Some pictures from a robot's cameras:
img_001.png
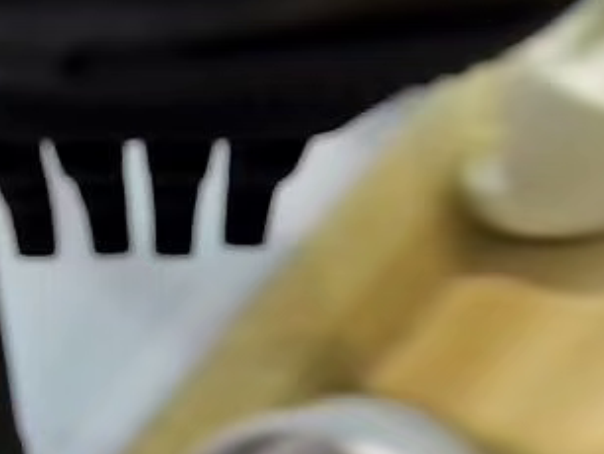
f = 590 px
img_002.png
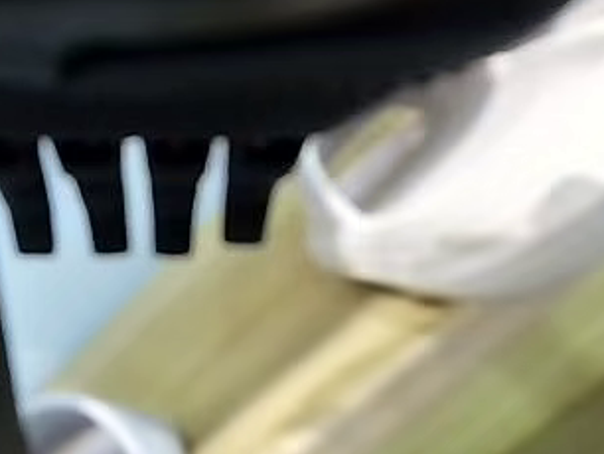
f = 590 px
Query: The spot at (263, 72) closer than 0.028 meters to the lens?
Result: no
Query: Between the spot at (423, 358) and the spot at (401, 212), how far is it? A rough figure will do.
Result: about 0.05 meters
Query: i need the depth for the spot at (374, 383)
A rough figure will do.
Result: about 0.18 meters
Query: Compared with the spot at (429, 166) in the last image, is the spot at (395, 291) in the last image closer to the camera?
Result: yes
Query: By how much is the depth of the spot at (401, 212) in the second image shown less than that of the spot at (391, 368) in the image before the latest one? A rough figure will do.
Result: 0.07 meters
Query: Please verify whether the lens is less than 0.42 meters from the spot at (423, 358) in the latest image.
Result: yes
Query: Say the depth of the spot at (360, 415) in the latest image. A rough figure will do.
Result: about 0.18 meters
